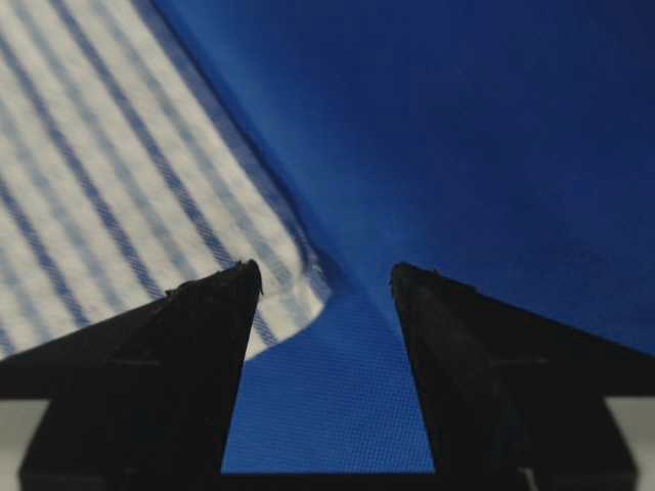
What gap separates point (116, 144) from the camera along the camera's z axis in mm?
246

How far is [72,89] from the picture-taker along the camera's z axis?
0.816ft

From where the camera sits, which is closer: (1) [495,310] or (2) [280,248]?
(1) [495,310]

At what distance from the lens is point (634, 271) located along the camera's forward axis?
0.755ft

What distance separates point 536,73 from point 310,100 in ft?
0.270

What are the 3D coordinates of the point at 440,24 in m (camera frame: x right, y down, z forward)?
(0.043, -0.085, 0.245)

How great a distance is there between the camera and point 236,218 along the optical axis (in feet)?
0.793

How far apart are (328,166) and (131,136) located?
7.4 cm

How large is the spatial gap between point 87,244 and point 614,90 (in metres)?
0.198

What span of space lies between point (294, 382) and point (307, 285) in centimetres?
3.5

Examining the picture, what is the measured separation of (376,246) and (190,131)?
0.264 feet

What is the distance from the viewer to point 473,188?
0.238 metres

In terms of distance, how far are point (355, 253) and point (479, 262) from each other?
0.144ft

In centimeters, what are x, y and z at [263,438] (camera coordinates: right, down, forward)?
(-2.1, 6.5, 23.7)

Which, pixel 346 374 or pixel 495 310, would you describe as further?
pixel 346 374

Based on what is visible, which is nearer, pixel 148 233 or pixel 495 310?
pixel 495 310

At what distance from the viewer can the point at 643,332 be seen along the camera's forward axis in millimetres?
227

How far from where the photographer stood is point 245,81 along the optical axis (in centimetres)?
24.7

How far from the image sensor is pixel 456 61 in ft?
0.796

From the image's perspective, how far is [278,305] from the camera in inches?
9.39

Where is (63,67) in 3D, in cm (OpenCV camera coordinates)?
(-9.8, -7.1, 25.0)
